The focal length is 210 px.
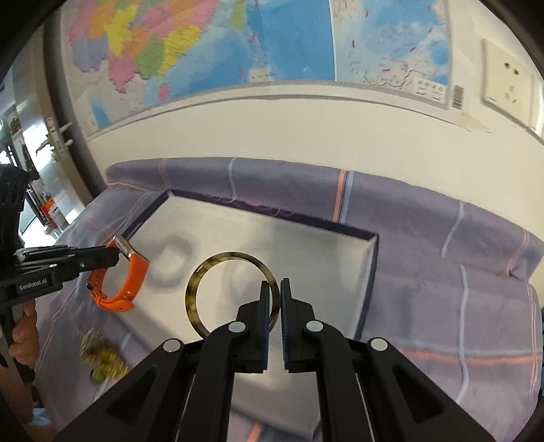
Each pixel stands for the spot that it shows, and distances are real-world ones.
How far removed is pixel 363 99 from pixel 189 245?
0.878ft

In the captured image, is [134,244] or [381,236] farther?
[134,244]

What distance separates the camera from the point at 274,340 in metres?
0.159

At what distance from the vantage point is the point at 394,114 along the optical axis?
0.571 feet

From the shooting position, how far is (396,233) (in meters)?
0.225

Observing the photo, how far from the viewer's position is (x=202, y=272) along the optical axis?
13.4 cm

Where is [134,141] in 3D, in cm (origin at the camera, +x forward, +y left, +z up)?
(36.9, 32.1, 21.7)

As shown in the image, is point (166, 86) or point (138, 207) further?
point (138, 207)

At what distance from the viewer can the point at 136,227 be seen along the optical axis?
252 mm

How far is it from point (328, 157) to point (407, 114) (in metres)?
0.118

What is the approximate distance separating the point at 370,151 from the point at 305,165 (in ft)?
0.287

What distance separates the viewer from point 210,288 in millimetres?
199

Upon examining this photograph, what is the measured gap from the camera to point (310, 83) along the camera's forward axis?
187mm

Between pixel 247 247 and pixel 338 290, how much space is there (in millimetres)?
108

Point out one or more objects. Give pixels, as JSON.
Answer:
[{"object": "bangle", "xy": [233, 296]}]

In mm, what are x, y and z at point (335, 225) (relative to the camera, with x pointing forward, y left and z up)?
(203, -62, 10)

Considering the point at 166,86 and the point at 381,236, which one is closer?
the point at 381,236

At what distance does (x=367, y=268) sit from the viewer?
186 mm
